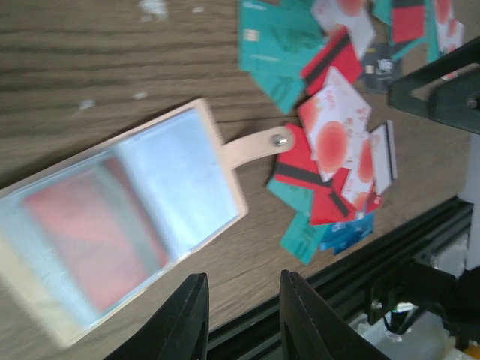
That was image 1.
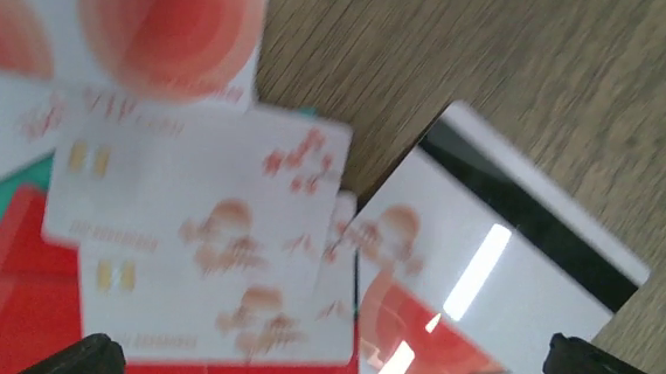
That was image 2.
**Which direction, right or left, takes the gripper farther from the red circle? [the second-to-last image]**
Left.

